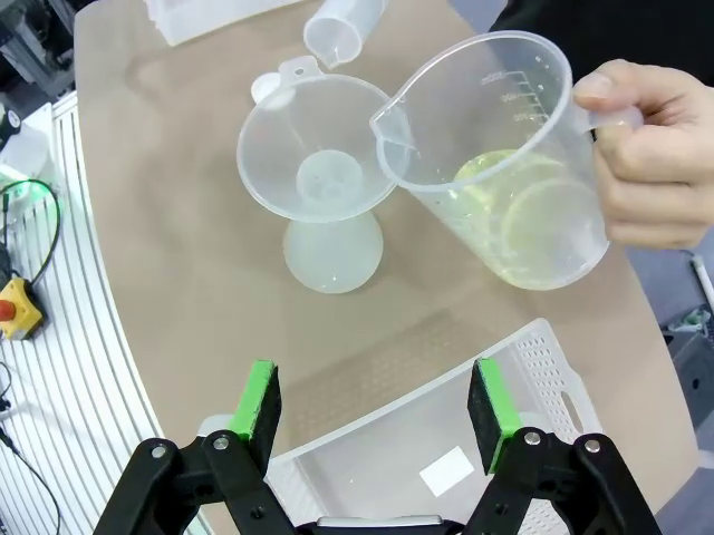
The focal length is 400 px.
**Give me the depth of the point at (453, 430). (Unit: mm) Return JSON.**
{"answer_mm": 395}

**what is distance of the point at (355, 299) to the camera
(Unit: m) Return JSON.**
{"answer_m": 0.424}

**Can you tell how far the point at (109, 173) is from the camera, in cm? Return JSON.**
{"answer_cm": 44.5}

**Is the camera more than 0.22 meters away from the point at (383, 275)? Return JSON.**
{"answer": true}

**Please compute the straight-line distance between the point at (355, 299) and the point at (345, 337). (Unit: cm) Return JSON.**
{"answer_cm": 4.2}

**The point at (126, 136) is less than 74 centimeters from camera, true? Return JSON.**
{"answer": true}

